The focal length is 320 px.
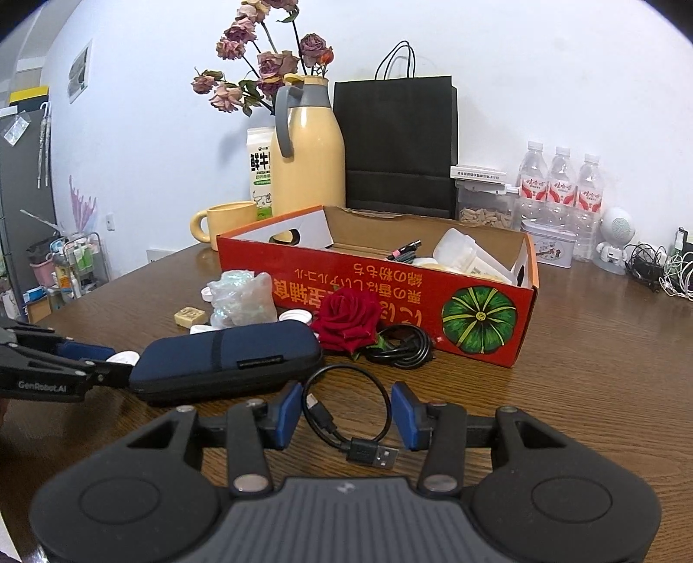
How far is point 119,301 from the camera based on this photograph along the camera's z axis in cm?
36.0

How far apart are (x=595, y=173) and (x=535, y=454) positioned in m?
0.679

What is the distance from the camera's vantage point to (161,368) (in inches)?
7.58

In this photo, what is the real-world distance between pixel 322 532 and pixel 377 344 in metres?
0.205

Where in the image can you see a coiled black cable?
(403, 342)

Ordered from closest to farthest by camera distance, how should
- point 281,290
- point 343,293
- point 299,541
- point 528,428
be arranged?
point 299,541, point 528,428, point 343,293, point 281,290

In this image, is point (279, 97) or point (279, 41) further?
point (279, 41)

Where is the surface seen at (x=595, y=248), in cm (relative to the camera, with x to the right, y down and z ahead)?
(52.3, -13.7, 52.0)

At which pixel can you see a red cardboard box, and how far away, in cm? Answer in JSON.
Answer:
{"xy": [368, 282], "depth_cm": 26.6}

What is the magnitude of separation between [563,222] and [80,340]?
80.1cm

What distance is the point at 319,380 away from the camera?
231mm

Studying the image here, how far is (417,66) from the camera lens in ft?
1.793

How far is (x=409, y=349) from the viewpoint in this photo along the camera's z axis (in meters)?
0.243

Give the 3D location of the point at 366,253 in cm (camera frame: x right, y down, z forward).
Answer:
(3.0, -9.5, 50.4)

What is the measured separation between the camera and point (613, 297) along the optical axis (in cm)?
37.4

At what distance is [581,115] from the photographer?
1.446 ft

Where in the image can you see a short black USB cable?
(371, 454)

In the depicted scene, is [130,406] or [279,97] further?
[279,97]

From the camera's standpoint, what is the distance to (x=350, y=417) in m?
0.198

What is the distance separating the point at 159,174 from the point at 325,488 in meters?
1.319
